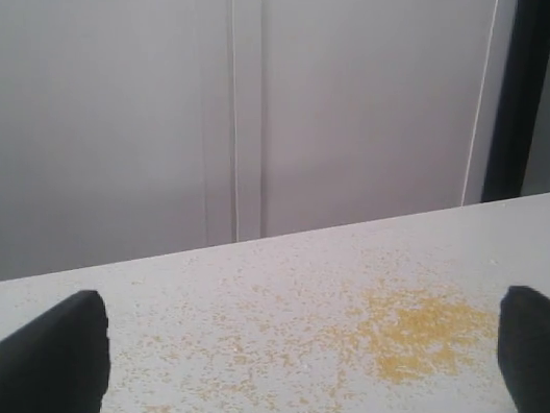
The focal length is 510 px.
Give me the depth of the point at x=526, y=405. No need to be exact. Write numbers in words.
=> Eleven centimetres
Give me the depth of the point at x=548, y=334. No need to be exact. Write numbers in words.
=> Ten centimetres
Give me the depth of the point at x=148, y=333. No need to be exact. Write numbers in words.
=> Fifty centimetres
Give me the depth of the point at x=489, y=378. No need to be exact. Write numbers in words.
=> Forty-three centimetres
